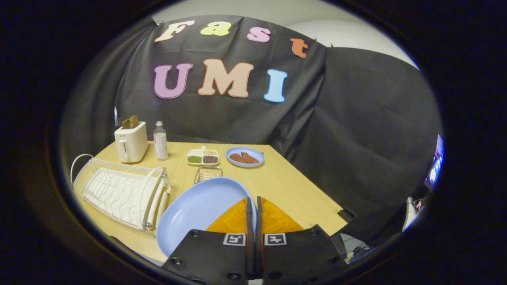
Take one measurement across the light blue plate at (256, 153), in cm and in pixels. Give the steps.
True size: about 19.7 cm
Edges: (226, 155), (264, 159)
Apparent size = sqrt((264 - 226)^2 + (159 - 155)^2) = 38 px
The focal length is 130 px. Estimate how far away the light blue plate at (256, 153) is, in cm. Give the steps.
Depth = focal length * true size / apparent size = 130 * 19.7 / 38 = 67.4 cm
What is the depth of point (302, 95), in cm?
94.5
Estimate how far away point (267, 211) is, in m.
0.106
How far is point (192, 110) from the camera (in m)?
0.784
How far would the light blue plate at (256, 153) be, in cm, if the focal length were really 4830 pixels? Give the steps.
Depth = focal length * true size / apparent size = 4830 * 19.7 / 38 = 2504.0 cm
